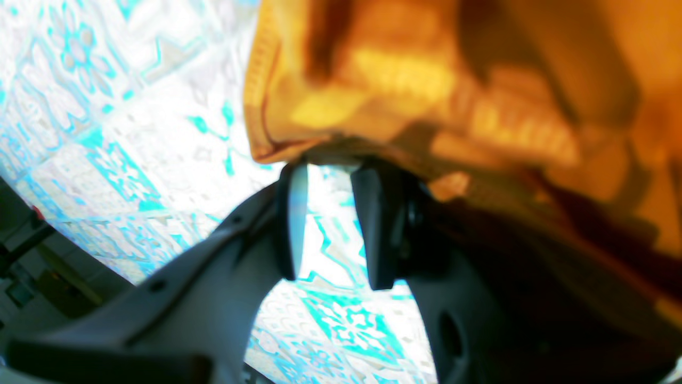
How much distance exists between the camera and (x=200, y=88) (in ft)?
0.528

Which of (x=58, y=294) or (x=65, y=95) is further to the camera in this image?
(x=58, y=294)

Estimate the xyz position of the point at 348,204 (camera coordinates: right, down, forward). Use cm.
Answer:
(0.2, 0.5, 16.2)

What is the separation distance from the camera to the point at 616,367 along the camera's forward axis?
41mm

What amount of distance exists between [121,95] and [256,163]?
11.7 cm

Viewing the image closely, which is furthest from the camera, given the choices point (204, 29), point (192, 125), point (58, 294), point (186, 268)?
point (58, 294)

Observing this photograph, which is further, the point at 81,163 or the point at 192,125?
the point at 81,163

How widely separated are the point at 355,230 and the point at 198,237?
194 millimetres

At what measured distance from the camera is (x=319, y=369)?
1.100 ft

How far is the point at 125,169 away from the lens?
271 mm

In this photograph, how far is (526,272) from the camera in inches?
2.54

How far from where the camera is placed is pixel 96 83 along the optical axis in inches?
8.13

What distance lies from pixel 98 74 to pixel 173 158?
0.239 ft

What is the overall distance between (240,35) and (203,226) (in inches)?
7.53

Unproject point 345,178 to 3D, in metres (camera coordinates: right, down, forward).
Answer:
(0.000, -0.008, 0.143)

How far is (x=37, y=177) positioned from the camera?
0.440 meters

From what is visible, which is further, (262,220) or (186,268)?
(262,220)

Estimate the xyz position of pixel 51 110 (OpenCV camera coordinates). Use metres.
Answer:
(-0.285, -0.082, 0.274)

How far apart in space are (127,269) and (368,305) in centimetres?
50.0

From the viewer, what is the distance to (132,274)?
51.9cm

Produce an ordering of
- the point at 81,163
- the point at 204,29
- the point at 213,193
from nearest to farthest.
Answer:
the point at 204,29 < the point at 213,193 < the point at 81,163

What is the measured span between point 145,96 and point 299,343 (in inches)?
11.53

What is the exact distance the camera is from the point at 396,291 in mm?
191
